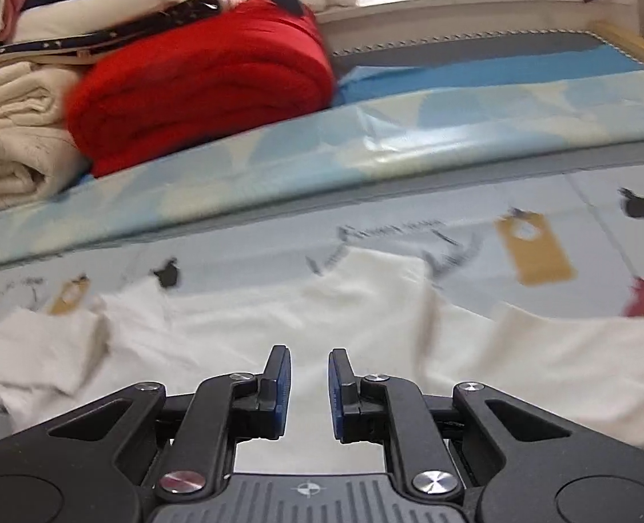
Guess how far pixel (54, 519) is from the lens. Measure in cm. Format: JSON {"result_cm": 4.2}
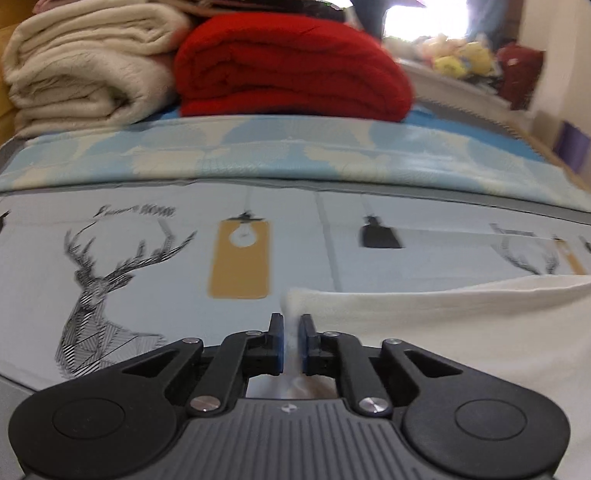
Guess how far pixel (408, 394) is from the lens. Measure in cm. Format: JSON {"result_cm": 6.7}
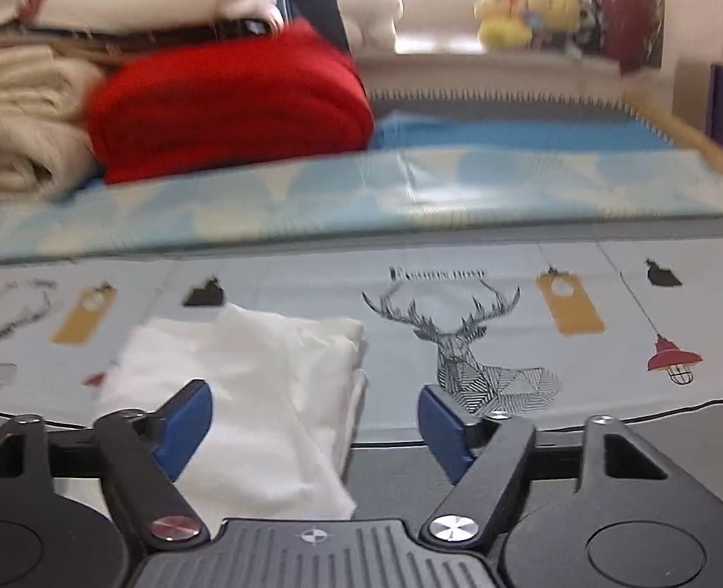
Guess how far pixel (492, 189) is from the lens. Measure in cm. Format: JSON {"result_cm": 78.1}
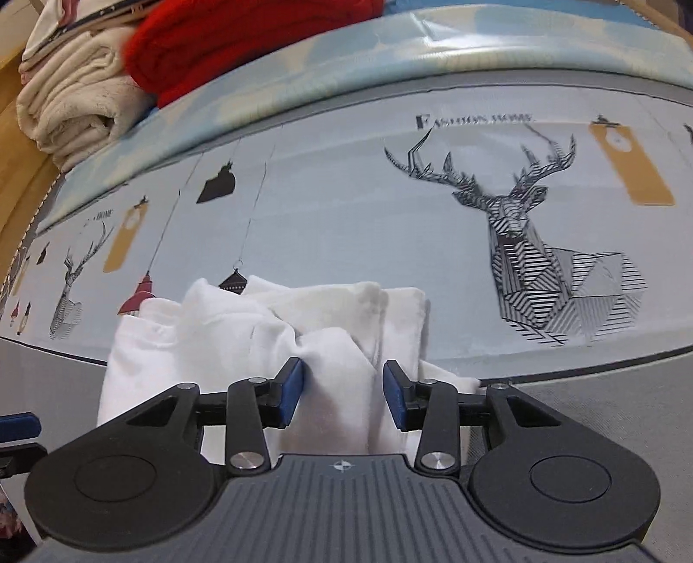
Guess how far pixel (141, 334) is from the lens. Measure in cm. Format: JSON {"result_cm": 19.8}
